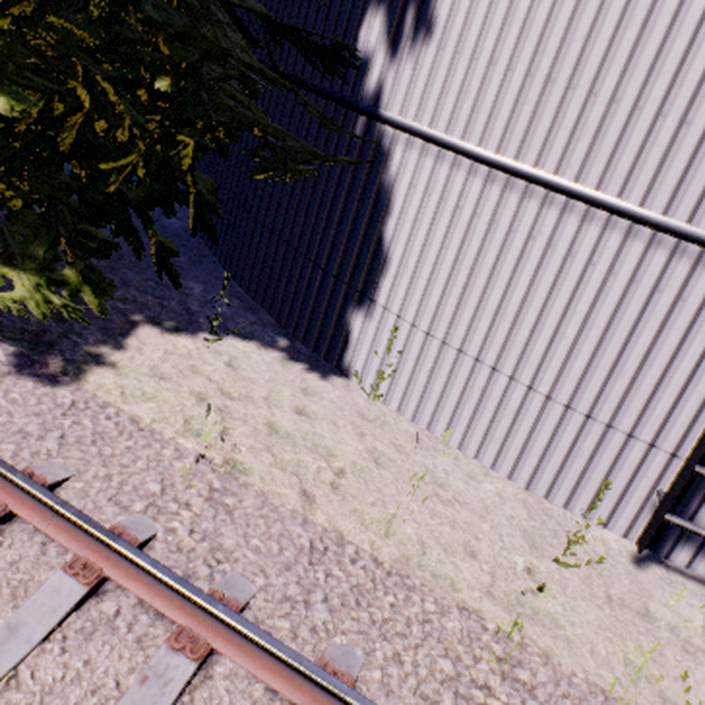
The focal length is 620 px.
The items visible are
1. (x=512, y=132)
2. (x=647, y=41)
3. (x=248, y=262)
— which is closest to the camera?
(x=647, y=41)

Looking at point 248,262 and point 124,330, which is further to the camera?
point 248,262

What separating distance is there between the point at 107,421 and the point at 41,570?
61.0 inches

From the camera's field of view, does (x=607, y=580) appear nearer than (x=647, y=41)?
No

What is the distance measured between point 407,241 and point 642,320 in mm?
2251

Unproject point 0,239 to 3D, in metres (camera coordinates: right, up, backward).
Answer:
(-3.20, 1.05, -5.49)

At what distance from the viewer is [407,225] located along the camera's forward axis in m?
6.13

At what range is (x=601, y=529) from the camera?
6.05 meters

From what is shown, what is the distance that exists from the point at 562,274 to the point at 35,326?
505 cm

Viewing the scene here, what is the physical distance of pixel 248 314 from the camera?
25.1 ft

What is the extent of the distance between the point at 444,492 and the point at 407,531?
0.71m

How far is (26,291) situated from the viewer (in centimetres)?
519

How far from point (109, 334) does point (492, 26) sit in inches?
187

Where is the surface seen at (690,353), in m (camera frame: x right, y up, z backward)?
(2.79, 0.02, -5.23)

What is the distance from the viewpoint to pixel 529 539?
5626 millimetres

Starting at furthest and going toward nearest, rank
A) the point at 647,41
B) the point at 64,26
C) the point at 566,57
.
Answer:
the point at 64,26
the point at 566,57
the point at 647,41

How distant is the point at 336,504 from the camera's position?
5255 mm

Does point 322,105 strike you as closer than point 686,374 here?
No

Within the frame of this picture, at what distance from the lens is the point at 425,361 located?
638 cm

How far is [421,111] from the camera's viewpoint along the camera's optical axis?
18.9 ft

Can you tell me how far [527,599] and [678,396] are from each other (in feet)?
6.91

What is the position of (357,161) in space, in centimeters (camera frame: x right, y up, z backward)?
(5, 194, -604)

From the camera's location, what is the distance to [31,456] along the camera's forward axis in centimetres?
449
